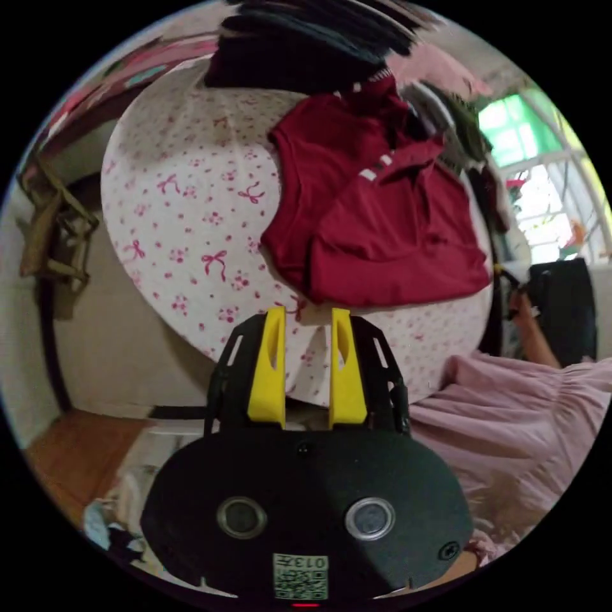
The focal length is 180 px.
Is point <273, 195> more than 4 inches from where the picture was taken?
yes
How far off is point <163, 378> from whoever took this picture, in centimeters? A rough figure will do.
From the lens, point <163, 378> is about 74 centimeters away.
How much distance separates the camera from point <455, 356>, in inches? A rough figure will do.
The camera sees point <455, 356> at a depth of 13 inches.
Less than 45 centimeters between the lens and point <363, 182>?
yes
